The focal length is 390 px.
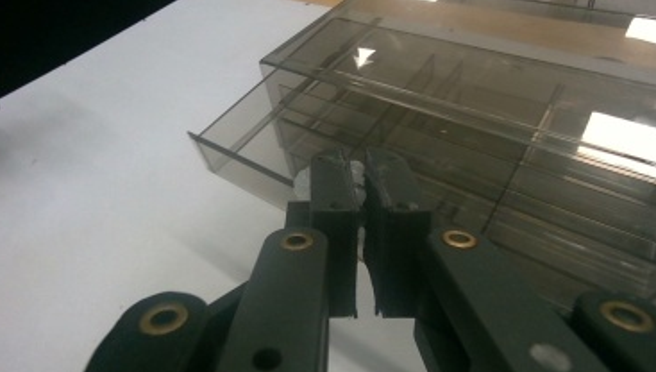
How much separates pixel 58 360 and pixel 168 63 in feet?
1.093

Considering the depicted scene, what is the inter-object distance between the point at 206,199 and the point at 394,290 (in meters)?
0.248

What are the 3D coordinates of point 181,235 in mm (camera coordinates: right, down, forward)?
(-108, 36, 285)

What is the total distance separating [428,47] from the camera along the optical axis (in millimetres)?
237

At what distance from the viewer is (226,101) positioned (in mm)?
387

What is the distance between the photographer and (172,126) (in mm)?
372

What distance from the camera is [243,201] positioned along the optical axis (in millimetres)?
299

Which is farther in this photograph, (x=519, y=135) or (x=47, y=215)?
(x=47, y=215)

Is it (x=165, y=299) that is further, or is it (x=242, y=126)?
(x=242, y=126)

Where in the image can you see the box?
[528,84]

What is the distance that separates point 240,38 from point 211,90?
0.107 meters

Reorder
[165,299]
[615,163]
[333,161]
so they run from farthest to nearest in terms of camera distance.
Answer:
[615,163] → [333,161] → [165,299]

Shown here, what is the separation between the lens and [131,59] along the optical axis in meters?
0.473

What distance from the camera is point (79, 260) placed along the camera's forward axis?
0.923 ft

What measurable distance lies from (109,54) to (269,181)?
43.1 centimetres

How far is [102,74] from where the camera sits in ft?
1.509

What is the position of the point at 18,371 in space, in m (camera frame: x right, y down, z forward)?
(-0.187, 0.112, 0.233)

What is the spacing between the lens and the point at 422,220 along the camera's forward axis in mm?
78
